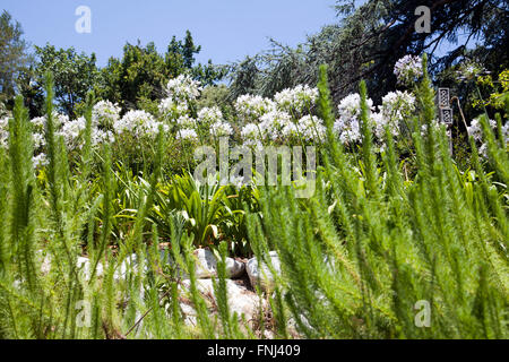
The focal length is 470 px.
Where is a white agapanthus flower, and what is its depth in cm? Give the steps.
Pixel: (138, 125)
Edge pixels: (114, 123), (166, 126)
Size in pixels = sqrt((166 - 114)^2 + (126 - 123)^2) = 52 px
True size ≈ 24.3 cm
Depth = focal length * true size / size in pixels = 470 * 24.3 / 52 = 219.6 cm
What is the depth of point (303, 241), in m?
0.772
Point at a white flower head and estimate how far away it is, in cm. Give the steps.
Pixel: (296, 98)
Edge pixels: (276, 102), (317, 95)
Size in pixels = sqrt((317 - 276)^2 + (102 - 95)^2) = 42 px
True size ≈ 17.8 cm
Depth = focal length * true size / size in pixels = 470 * 17.8 / 42 = 199.2 cm
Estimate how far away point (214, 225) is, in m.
1.736
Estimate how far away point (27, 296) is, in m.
0.811
